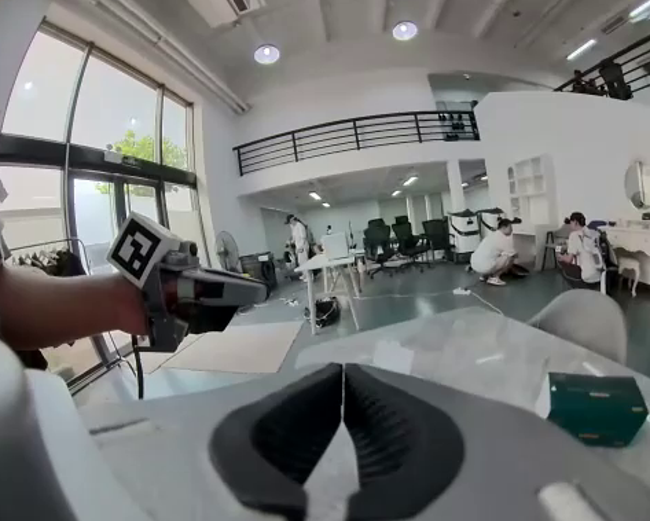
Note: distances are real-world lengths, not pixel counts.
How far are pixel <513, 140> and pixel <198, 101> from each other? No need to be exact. 261 inches
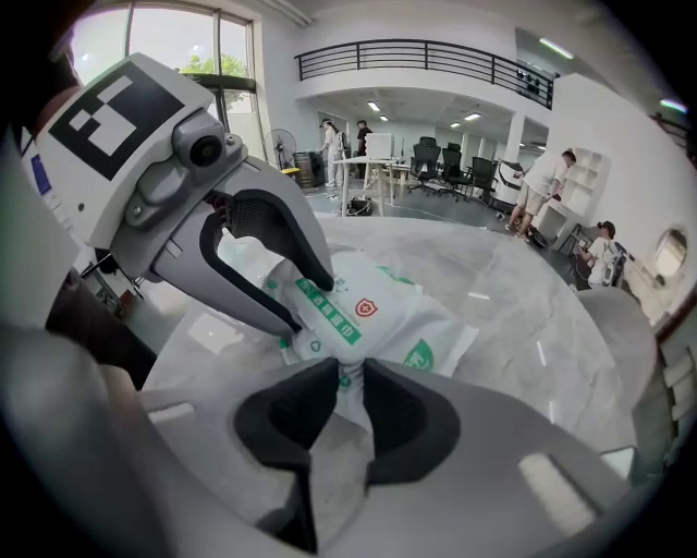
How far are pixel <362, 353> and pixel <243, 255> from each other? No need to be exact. 11 inches
